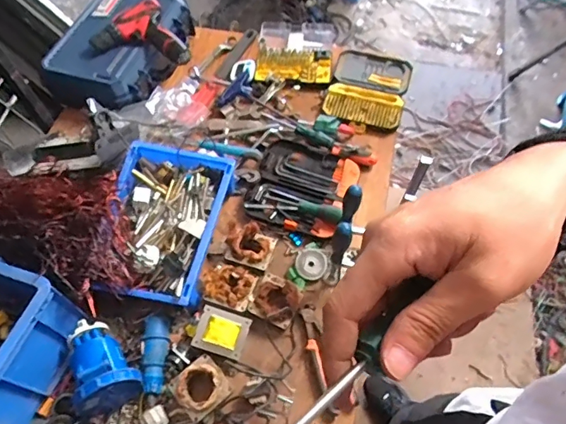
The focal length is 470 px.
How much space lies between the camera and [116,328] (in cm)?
89.0

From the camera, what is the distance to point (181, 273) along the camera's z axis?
822mm

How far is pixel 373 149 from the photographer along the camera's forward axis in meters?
1.115

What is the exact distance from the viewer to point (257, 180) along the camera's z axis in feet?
3.351

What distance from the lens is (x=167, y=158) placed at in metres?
0.974

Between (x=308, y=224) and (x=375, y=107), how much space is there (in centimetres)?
39.0

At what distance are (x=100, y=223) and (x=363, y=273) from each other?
765 millimetres

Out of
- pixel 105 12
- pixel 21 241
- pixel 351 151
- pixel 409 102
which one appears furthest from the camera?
pixel 409 102

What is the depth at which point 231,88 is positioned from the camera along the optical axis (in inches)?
45.76

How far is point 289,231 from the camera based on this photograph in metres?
0.976

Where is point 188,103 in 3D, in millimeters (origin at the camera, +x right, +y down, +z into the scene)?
(-227, -263, 1152)

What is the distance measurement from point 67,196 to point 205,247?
0.819ft

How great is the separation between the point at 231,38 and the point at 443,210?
3.966 feet

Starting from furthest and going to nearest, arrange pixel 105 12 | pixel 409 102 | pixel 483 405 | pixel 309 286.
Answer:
1. pixel 409 102
2. pixel 105 12
3. pixel 309 286
4. pixel 483 405

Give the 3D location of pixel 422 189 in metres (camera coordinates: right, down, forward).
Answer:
(0.584, -0.093, 1.943)

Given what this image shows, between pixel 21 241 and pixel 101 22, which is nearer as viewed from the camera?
pixel 21 241

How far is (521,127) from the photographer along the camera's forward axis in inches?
83.88

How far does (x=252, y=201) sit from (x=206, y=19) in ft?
6.337

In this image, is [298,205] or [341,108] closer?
[298,205]

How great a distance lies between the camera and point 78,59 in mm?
1123

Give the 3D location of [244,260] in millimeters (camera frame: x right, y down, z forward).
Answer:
(-73, 93, 900)

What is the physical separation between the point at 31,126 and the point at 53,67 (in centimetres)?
47.7

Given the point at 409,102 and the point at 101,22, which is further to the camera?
the point at 409,102
